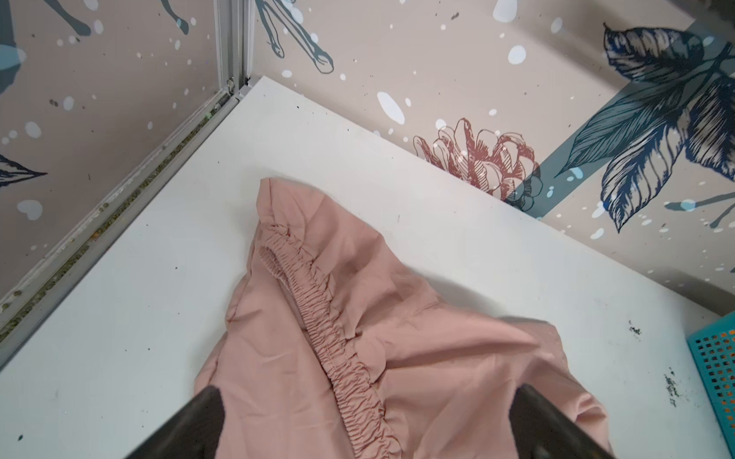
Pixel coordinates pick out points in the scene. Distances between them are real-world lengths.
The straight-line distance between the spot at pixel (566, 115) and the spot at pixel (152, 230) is 59.0 centimeters.
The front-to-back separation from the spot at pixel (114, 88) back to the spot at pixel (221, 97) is 18.8 centimeters.
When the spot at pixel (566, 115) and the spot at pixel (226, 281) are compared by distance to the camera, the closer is the spot at pixel (226, 281).
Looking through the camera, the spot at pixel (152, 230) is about 33.0 centimeters away.
